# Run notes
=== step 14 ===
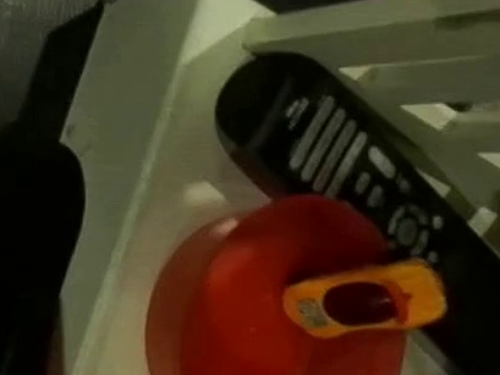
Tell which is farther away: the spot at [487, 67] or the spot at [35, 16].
The spot at [35, 16] is further away.

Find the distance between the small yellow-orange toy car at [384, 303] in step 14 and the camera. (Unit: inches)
14.8 inches, roughly.

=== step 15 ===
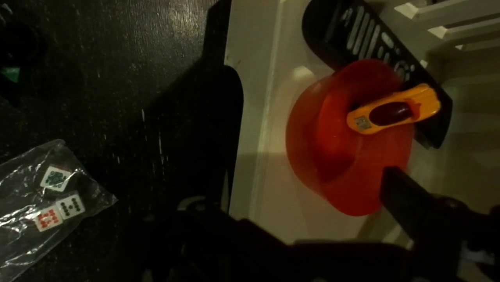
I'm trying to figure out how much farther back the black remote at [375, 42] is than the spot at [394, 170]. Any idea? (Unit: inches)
3.5 inches.

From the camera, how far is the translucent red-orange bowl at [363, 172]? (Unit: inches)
It's roughly 10.4 inches from the lens.

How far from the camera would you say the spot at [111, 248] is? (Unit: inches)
Around 9.9 inches.

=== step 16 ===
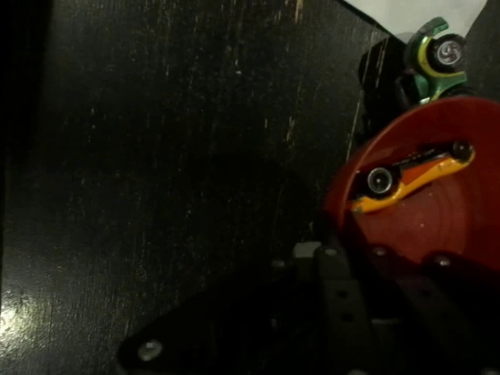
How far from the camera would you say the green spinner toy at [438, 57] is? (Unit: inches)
Somewhere near 10.1 inches.

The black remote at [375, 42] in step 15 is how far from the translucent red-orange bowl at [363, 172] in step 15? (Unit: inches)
About 4.4 inches, straight-line.

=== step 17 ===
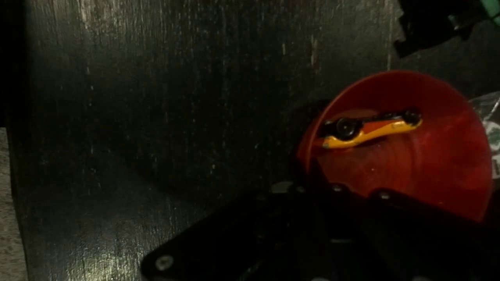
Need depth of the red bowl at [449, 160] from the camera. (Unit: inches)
It's 7.3 inches away.

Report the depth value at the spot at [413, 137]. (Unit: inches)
It's roughly 7.7 inches from the lens.

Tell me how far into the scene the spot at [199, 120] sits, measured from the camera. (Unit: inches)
Roughly 7.9 inches.

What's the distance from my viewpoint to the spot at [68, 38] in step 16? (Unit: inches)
Roughly 11.2 inches from the viewpoint.

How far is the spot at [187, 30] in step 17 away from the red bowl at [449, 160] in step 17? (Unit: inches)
Roughly 7.5 inches.

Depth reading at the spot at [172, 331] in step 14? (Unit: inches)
Around 14.1 inches.

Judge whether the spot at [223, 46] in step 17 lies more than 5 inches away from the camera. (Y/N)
Y

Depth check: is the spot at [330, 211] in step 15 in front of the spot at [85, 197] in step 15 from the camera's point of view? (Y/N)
N

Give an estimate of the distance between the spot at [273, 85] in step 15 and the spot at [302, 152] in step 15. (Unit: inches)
I'd say 2.2 inches.

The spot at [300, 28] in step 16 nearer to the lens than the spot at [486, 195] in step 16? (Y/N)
N

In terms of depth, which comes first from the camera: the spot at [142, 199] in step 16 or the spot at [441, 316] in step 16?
The spot at [441, 316] in step 16 is the nearer one.

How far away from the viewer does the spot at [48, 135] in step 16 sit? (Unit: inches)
It's about 11.7 inches away.

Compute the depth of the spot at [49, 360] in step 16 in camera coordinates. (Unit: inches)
Estimated at 13.3 inches.

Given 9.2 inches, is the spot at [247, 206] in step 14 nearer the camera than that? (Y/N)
N

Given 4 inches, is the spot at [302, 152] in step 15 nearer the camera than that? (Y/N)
N

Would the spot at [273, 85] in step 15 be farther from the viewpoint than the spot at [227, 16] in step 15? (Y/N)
N

